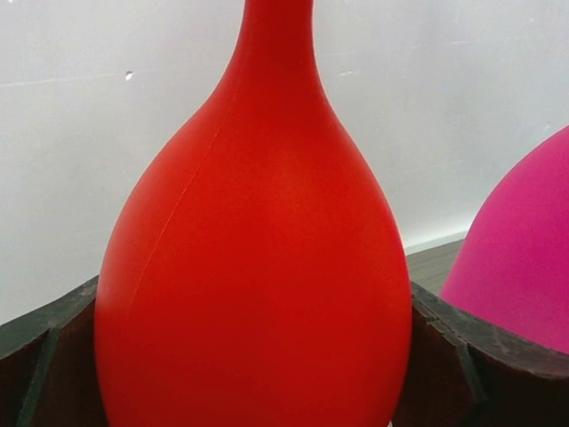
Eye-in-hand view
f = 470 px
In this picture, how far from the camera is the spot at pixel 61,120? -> 341 mm
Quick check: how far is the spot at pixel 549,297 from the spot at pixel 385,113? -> 324 mm
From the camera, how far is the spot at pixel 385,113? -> 478 mm
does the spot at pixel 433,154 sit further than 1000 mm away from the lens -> no
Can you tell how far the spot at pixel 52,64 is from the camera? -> 321 mm
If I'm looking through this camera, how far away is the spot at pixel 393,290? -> 97 mm
